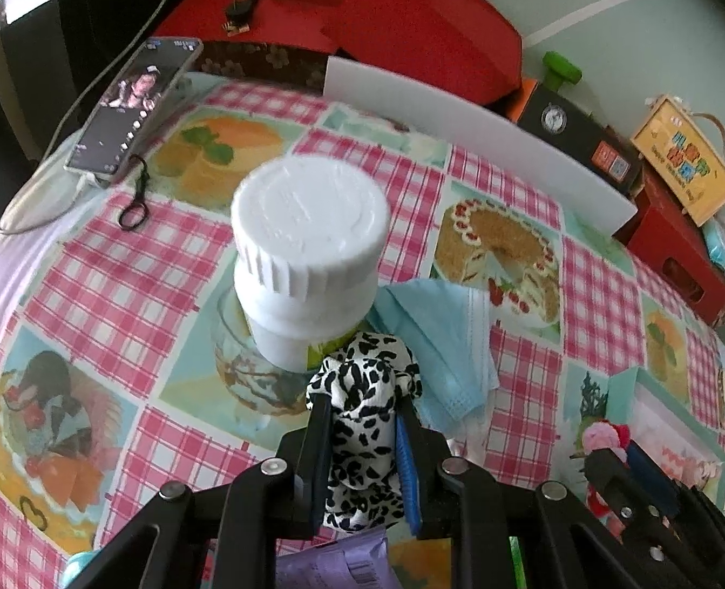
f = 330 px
the white pill bottle at (309, 251) depth from viewpoint = 9.0 cm.
the purple packet at (350, 586) depth from viewpoint = 11.1 cm.
the light blue face mask at (441, 343) depth (from camera) = 16.1 cm.
depth at the phone at (136, 111) = 20.6 cm.
depth offset the surface at (526, 147) relative to the surface at (317, 163) = 19.8 cm.
relative depth the white board at (468, 122) wrt the black-and-white leopard-print scrunchie at (363, 397) = 20.2 cm.
estimated depth of the surface at (620, 379) = 19.4 cm.
